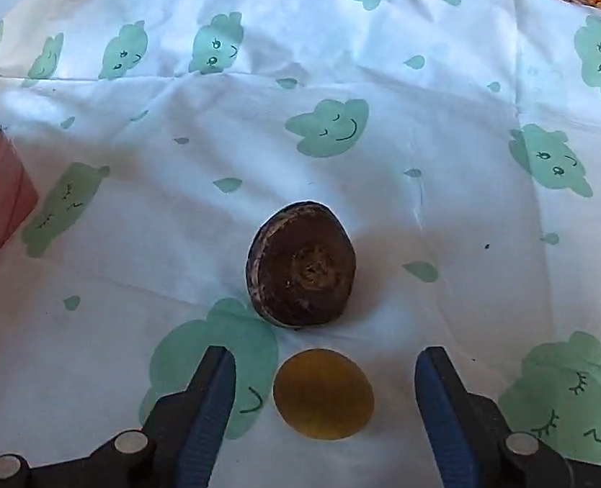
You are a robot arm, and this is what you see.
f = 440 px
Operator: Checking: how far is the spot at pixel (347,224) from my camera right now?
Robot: 18.6 centimeters
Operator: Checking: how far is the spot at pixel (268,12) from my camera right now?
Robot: 30.3 centimeters
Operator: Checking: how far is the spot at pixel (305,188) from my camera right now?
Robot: 20.3 centimeters
